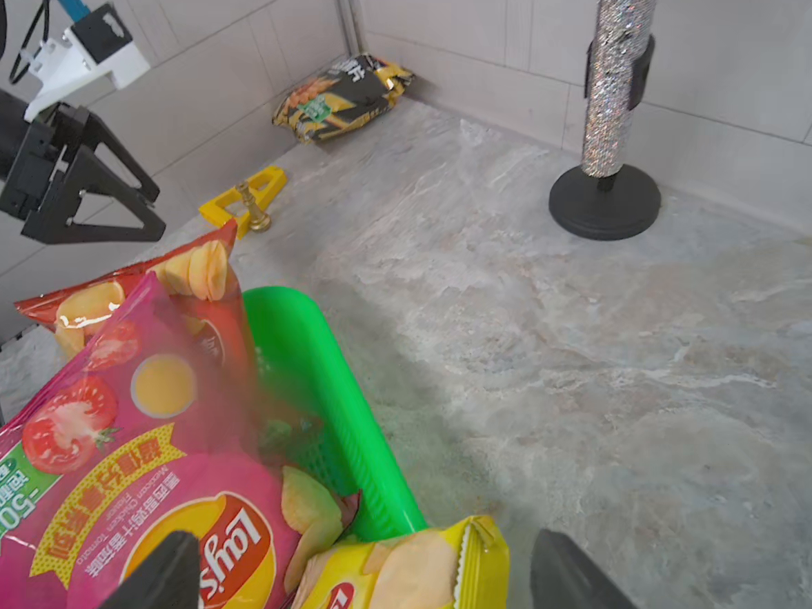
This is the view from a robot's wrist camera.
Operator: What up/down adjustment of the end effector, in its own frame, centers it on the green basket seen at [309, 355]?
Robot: Down: 5.7 inches.
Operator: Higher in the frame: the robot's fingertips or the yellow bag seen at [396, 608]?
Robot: The robot's fingertips.
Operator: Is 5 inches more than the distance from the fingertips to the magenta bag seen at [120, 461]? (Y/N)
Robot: N.
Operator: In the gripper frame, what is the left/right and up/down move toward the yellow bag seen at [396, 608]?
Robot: Right: 0.5 inches, down: 4.4 inches.
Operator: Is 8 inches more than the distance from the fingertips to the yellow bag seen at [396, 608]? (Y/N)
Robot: Y.
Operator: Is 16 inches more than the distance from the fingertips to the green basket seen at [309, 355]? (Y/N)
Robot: Y.
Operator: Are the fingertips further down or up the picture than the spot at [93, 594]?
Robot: Up.
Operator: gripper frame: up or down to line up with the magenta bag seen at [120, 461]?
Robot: Down.
